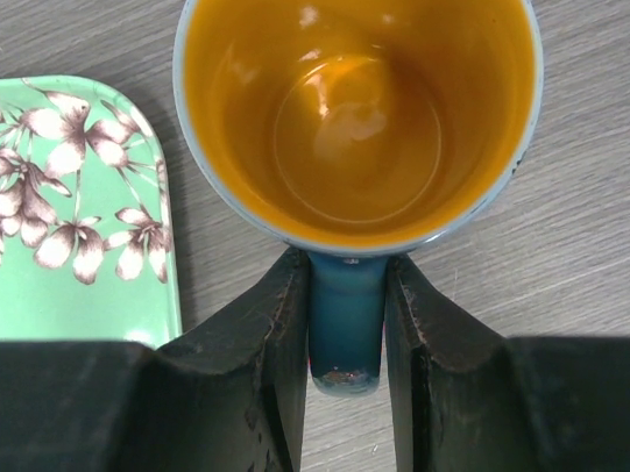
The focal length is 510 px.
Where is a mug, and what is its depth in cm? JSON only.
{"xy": [359, 52], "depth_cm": 14.8}
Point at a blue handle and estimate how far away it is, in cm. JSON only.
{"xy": [345, 279], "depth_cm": 12.4}
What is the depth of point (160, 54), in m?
0.230
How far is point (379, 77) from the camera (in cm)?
15.1
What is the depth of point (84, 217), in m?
0.232
